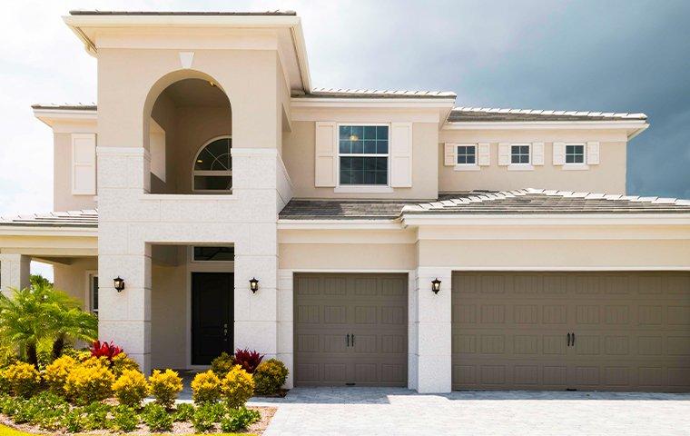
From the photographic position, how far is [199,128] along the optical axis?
16547 millimetres

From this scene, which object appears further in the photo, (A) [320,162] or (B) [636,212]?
(A) [320,162]

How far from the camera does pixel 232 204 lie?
1298cm

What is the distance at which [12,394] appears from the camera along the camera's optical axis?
1128 cm

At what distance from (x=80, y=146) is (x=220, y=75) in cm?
632

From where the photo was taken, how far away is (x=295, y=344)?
44.4ft

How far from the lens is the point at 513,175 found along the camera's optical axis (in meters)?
17.8

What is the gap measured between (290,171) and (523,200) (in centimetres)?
625

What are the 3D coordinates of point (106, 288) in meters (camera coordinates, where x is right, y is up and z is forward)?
(-5.17, -1.53, 12.80)

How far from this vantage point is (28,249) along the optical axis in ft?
46.4

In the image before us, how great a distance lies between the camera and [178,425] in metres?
9.45

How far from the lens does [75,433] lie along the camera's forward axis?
909 cm

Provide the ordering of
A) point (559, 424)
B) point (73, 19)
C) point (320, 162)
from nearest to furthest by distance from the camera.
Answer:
1. point (559, 424)
2. point (73, 19)
3. point (320, 162)

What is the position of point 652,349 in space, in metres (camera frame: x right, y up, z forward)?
(6.80, -2.90, 13.06)

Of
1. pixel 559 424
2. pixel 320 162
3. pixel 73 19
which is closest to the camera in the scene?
pixel 559 424

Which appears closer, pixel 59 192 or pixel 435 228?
pixel 435 228

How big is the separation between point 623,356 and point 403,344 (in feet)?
15.9

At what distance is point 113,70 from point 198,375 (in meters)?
6.92

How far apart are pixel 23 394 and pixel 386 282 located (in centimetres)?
769

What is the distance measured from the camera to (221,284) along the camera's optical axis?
16203 mm

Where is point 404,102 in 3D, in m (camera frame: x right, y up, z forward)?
(1.59, 3.09, 15.74)

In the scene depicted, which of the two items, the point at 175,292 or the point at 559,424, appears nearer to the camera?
the point at 559,424

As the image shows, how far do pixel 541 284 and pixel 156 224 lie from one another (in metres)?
8.64
